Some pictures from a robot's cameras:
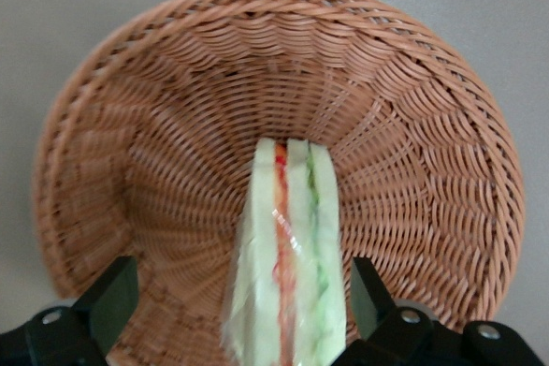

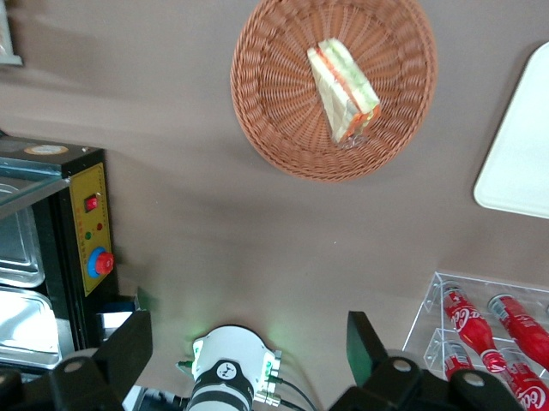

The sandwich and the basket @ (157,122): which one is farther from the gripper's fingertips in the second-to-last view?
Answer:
The basket
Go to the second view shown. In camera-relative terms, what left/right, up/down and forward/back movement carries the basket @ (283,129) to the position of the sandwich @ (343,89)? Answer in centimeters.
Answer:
Right 7.8 centimeters, up 2.6 centimeters, back 11.2 centimeters
